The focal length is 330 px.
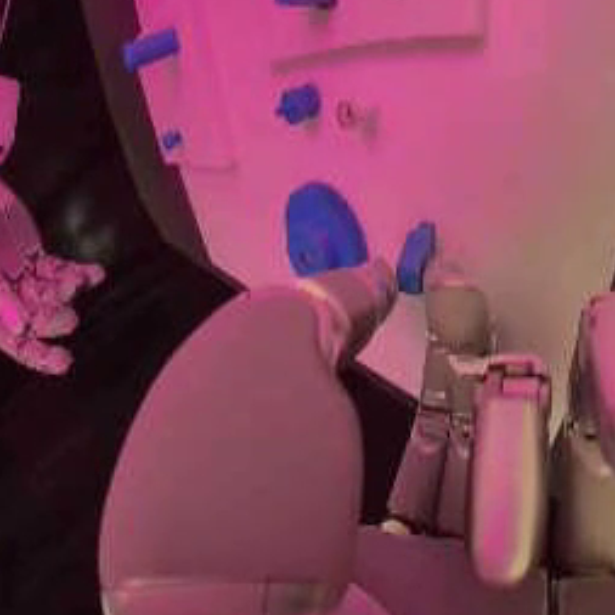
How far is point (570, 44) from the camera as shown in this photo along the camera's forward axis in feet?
0.23

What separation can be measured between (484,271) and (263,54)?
16.1cm

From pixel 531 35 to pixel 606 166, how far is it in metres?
0.04

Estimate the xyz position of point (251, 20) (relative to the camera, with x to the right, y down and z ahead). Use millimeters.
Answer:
(-39, -137, 177)

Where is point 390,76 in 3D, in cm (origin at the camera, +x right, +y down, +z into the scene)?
(3.3, -8.2, 13.1)

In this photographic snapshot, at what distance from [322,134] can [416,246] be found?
7.9 centimetres

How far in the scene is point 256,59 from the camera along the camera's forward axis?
7.52 inches

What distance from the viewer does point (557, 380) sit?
0.13 meters

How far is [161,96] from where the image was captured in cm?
31.6

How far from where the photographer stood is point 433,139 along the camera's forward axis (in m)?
0.13

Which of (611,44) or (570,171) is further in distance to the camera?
(570,171)

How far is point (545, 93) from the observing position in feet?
0.28

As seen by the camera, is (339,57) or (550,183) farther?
(339,57)

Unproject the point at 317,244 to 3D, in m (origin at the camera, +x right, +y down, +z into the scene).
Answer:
(0.005, -0.030, 0.199)

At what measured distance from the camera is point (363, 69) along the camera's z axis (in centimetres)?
14.0

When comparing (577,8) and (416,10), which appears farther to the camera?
(416,10)

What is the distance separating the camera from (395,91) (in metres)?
0.13

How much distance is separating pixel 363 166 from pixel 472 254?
68 millimetres

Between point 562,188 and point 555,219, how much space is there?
0.037 ft

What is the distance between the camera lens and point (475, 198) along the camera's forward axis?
128 mm

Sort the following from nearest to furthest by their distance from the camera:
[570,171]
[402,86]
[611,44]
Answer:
1. [611,44]
2. [570,171]
3. [402,86]

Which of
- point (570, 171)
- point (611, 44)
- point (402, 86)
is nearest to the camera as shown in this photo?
point (611, 44)
